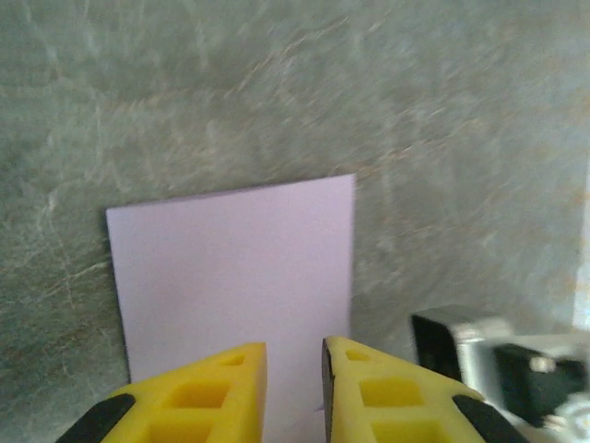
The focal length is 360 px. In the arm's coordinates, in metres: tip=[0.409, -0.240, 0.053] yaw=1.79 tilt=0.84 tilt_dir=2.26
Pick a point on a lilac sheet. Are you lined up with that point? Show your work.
Lilac sheet: at (230, 268)
Going straight down, the gripper lands at: (214, 318)
Offset right in the image ≈ 0.008 m
Offset up in the image ≈ 0.016 m
Image right, in the arm's axes = (cos(yaw), sin(yaw)) = (cos(1.79), sin(1.79)) = (-0.217, 0.976)
Image up, in the arm's axes = (-sin(yaw), cos(yaw)) = (-0.976, -0.217)
Move = offset right × image right + offset up × image up = 0.008 × (-0.217, 0.976) + 0.016 × (-0.976, -0.217) = (-0.017, 0.004) m
Target = tip + move = (0.409, -0.240) + (-0.017, 0.004) = (0.392, -0.236) m
Length of the move = √((-0.017)² + 0.004²) = 0.017 m
Lined up (within 0.02 m)? 0.017 < 0.02, so yes
